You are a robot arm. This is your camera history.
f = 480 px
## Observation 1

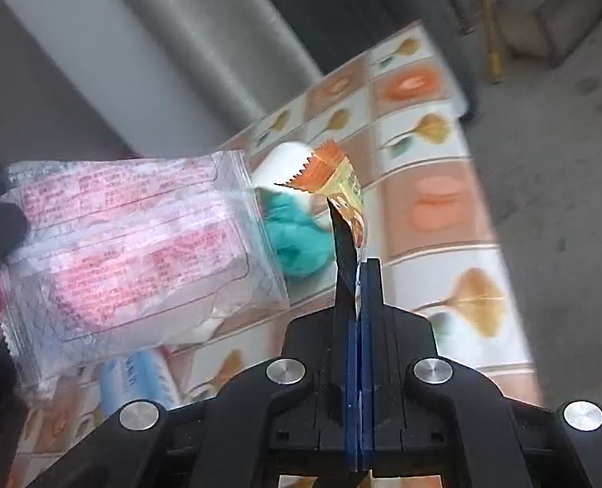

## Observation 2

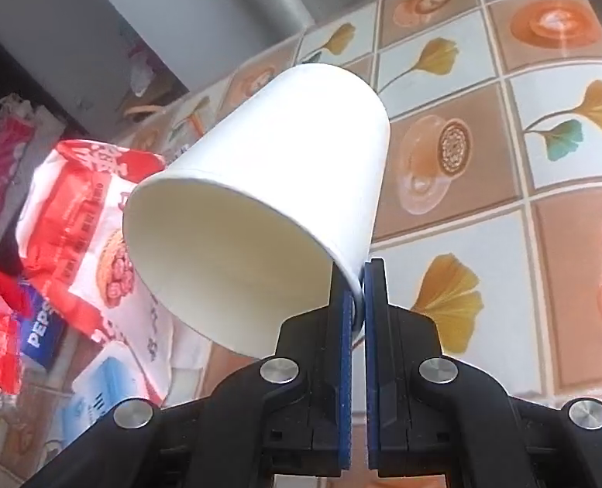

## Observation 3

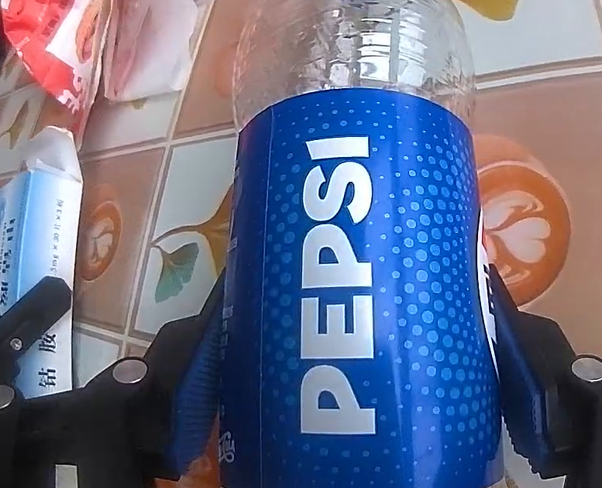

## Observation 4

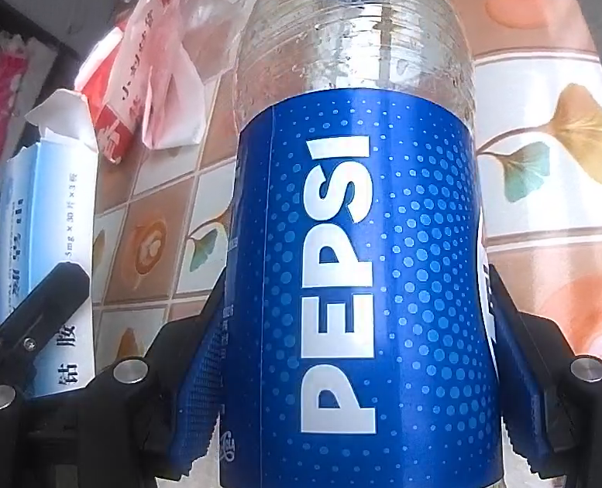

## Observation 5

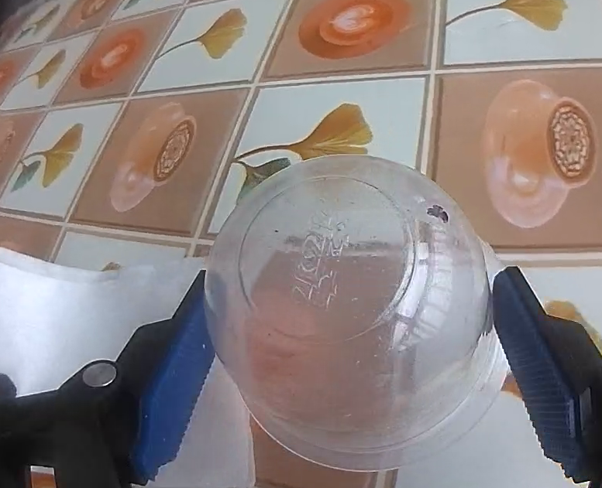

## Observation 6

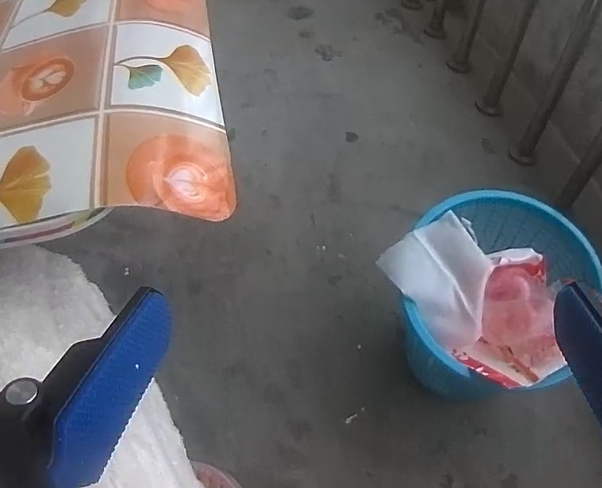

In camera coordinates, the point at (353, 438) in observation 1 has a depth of 7.9cm.
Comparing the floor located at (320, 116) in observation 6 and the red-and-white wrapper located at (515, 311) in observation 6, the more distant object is the floor.
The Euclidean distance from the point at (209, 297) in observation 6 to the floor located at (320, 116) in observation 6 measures 41.6cm.
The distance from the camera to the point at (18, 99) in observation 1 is 173.4cm.
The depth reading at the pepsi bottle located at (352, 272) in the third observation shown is 7.9cm.
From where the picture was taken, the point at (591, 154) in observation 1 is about 81.7cm away.
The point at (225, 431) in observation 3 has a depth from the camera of 8.8cm.
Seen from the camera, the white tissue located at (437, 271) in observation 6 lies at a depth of 47.4cm.
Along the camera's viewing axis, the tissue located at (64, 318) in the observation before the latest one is 20.2cm out.
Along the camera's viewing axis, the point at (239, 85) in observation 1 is 98.6cm out.
